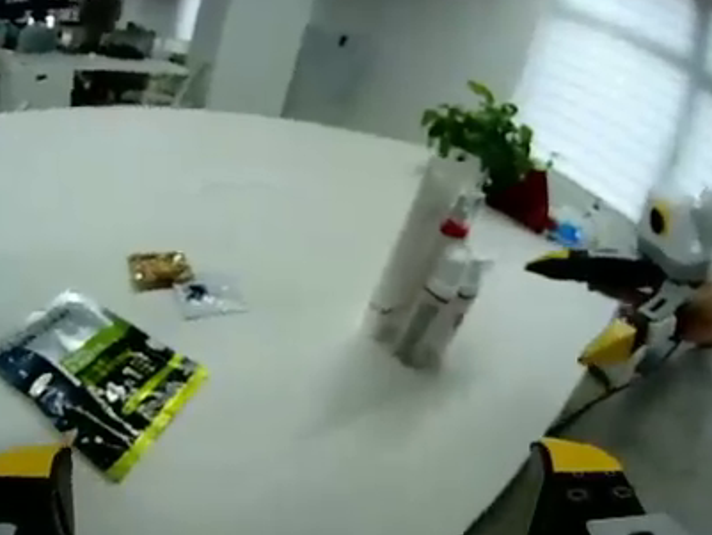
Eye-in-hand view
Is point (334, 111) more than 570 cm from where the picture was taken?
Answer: No
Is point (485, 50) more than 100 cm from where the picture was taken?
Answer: Yes
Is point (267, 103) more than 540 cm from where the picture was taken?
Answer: No
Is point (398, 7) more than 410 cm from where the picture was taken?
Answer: No
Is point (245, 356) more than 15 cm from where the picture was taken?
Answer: Yes
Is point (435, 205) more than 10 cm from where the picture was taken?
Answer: Yes
